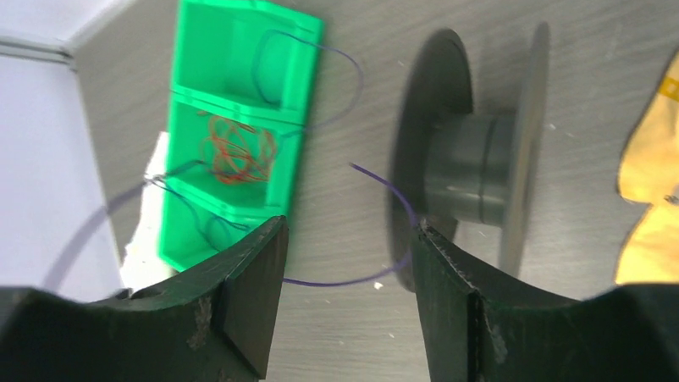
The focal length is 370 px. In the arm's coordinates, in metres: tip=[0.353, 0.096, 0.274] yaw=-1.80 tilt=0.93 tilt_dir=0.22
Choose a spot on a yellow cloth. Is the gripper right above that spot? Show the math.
Yellow cloth: at (678, 146)
Going straight down, the gripper lands at: (439, 198)
Offset right in the picture ~ 0.150 m
Offset up in the picture ~ 0.037 m
Picture right, in the arm's axes = (cos(yaw), sin(yaw)) = (cos(-1.80), sin(-1.80)) = (-0.227, -0.974)
Picture up, in the arm's axes = (-sin(yaw), cos(yaw)) = (0.974, -0.227)
Move = offset right * picture right + offset up * picture up = 0.150 * (-0.227, -0.974) + 0.037 * (0.974, -0.227) = (0.002, -0.154) m
Goal = tip + move = (0.353, 0.096) + (0.002, -0.154) = (0.355, -0.058) m
Length of the move = sqrt(0.002**2 + (-0.154)**2) = 0.154 m
Lined up (within 0.02 m)? 0.154 >= 0.02, so no
